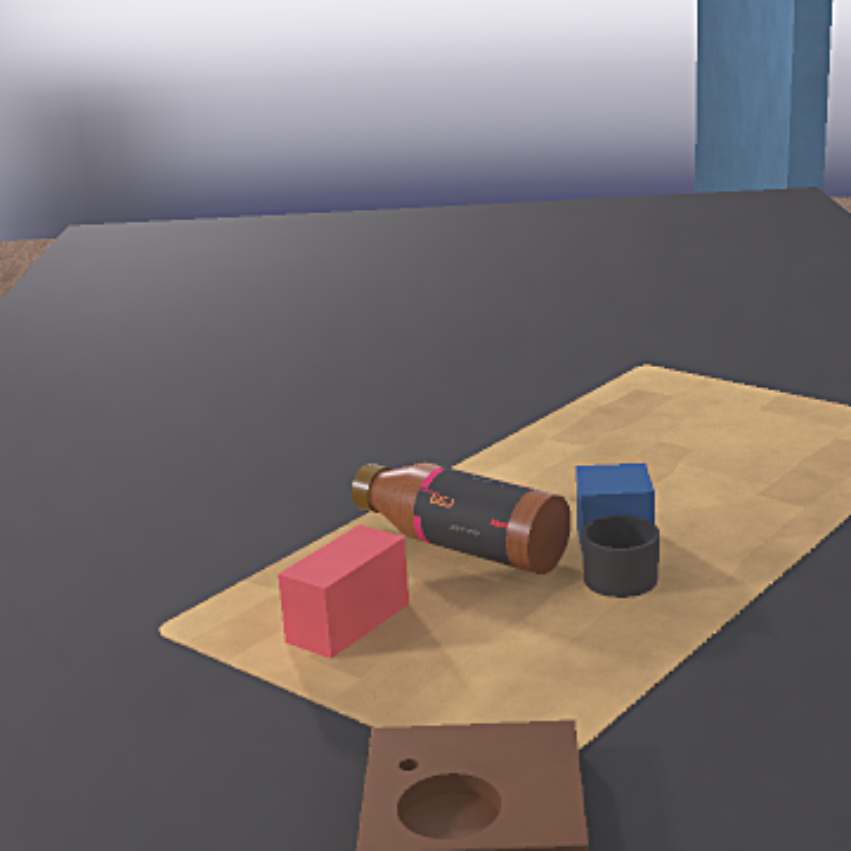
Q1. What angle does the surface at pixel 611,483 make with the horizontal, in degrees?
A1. 2°

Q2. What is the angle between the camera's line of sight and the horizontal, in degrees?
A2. 22°

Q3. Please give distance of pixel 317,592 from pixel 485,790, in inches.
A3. 7 inches

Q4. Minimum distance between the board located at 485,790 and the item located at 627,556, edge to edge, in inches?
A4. 6 inches

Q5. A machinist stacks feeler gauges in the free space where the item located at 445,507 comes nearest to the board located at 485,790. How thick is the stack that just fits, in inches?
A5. 6 inches

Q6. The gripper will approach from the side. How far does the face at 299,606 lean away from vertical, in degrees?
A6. 0°

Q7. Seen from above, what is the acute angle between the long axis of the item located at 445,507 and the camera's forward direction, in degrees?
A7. 52°

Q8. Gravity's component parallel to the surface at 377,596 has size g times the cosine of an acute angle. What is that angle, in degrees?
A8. 0°

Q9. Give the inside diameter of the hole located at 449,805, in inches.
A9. 2 inches

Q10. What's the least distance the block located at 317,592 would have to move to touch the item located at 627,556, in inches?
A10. 4 inches

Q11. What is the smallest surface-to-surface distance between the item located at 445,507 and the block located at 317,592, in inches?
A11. 2 inches

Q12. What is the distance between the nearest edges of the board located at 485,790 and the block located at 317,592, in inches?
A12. 4 inches

